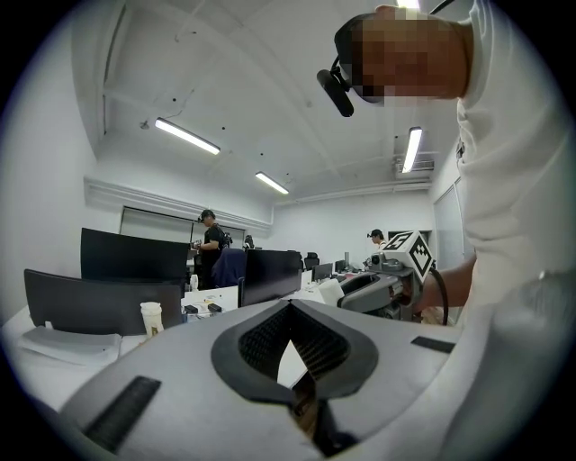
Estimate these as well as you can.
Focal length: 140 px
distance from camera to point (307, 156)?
3153mm from the camera.
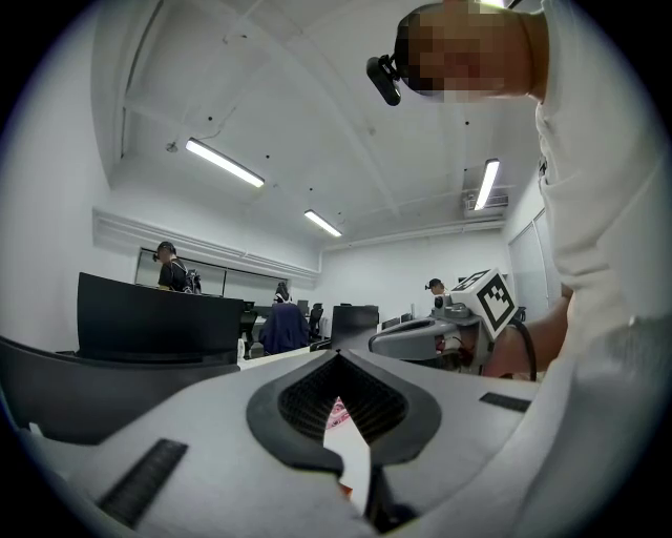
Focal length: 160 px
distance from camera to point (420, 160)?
2241mm from the camera.
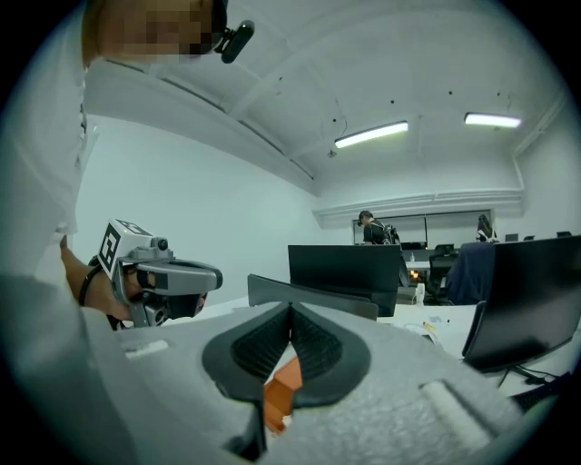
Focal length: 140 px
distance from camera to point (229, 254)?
1698mm from the camera.
